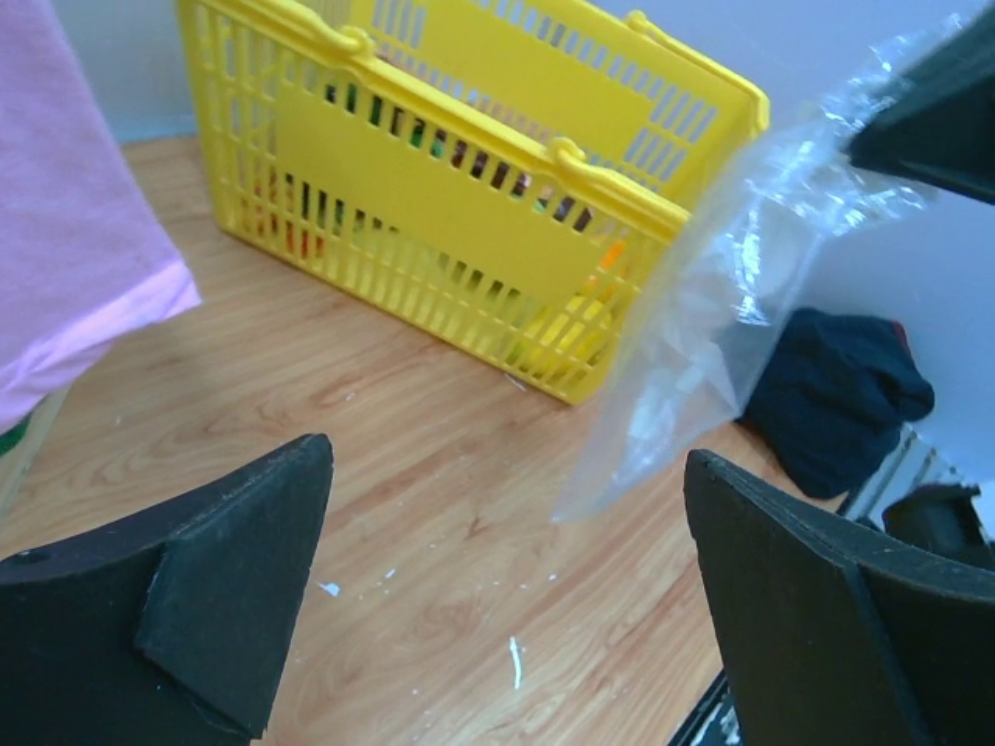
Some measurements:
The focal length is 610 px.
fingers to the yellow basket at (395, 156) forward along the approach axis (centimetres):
31
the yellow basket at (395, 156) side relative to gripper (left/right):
left
